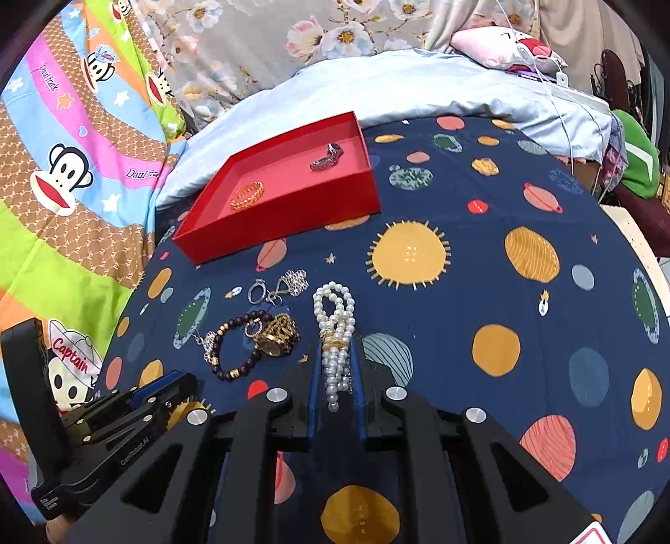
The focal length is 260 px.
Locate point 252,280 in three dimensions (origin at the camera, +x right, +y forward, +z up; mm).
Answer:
(-84, 250, 1)

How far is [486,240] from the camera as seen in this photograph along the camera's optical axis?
0.19 meters

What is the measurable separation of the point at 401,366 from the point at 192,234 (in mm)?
254

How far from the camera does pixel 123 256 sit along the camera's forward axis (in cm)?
40.6

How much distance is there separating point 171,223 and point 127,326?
0.993ft

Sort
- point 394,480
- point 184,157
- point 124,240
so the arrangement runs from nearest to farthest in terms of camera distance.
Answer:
point 394,480 < point 124,240 < point 184,157

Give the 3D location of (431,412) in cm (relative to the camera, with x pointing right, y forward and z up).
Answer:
(2.8, 6.6, -3.8)

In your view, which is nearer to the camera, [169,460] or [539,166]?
[169,460]

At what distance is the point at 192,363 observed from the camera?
0.21m

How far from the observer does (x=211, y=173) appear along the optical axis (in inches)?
17.46

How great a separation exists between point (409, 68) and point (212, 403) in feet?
3.50

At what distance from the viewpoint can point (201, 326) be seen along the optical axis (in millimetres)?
236

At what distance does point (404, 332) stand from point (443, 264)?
0.213 ft

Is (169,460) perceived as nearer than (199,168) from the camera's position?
Yes

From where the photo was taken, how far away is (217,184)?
0.37m

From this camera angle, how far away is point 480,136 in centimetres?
30.4

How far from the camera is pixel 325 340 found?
12.2 centimetres
